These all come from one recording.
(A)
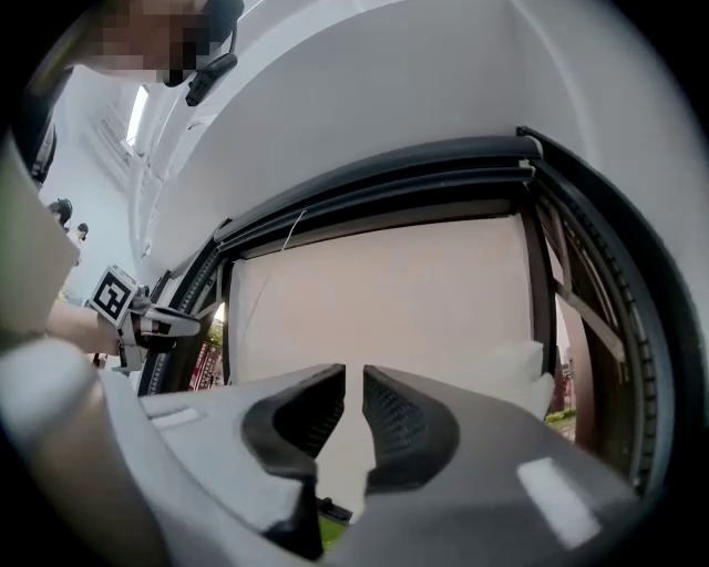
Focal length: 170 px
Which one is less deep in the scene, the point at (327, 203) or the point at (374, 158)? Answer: The point at (374, 158)
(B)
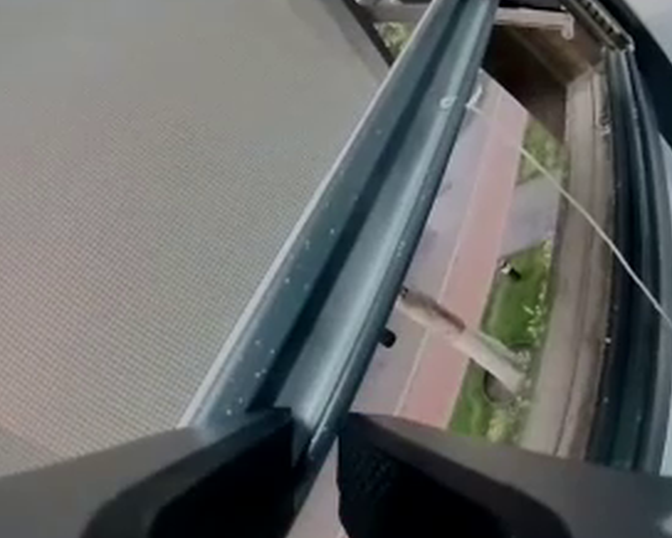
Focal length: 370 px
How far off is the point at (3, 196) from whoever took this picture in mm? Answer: 254 millimetres
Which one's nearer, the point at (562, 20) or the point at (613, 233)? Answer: The point at (613, 233)
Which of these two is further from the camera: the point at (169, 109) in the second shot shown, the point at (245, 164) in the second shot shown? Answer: The point at (245, 164) in the second shot shown
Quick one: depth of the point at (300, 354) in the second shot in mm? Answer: 123 millimetres
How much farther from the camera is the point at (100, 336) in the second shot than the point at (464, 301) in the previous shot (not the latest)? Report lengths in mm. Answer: 64 millimetres
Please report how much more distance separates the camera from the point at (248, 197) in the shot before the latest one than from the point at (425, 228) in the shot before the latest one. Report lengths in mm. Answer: 139 millimetres
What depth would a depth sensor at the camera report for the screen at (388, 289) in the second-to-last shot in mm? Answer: 316 millimetres
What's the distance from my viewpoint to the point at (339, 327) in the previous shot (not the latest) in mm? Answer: 341 millimetres
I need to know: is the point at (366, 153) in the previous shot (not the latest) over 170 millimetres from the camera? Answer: Yes
